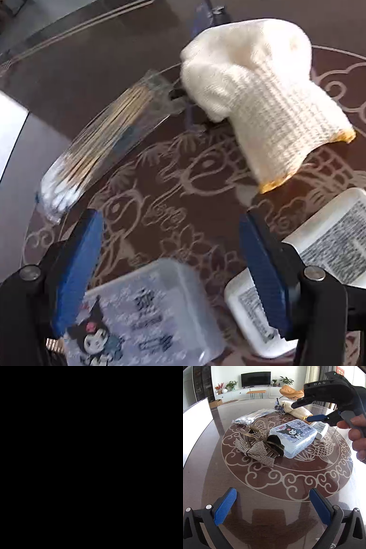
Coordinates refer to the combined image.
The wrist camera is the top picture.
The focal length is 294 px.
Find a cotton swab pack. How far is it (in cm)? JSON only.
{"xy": [102, 142], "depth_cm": 22.9}
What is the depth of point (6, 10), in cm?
350.0
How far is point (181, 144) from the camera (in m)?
0.21
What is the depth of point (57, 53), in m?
0.42
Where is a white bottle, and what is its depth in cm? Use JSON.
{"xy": [339, 257], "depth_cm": 10.7}
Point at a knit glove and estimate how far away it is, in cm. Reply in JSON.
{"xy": [263, 100], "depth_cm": 14.4}
